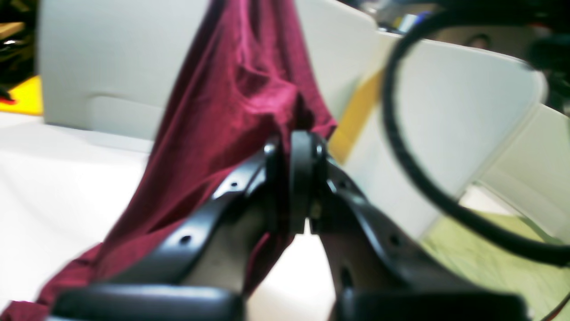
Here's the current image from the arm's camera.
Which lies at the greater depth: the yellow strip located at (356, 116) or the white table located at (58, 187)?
The yellow strip is further.
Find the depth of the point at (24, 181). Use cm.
Its depth is about 41.8 cm.
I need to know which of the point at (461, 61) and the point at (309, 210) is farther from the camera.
the point at (461, 61)
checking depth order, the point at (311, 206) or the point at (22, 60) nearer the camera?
The point at (311, 206) is closer to the camera.
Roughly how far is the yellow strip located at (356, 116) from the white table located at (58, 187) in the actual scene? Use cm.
They're about 78.9 cm apart.
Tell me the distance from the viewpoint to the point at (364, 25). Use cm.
The camera is 58.9 cm from the point at (364, 25).
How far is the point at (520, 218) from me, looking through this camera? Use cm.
It's roughly 94.5 cm from the lens.
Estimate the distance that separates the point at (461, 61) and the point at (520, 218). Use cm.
About 83.3 cm, straight-line.
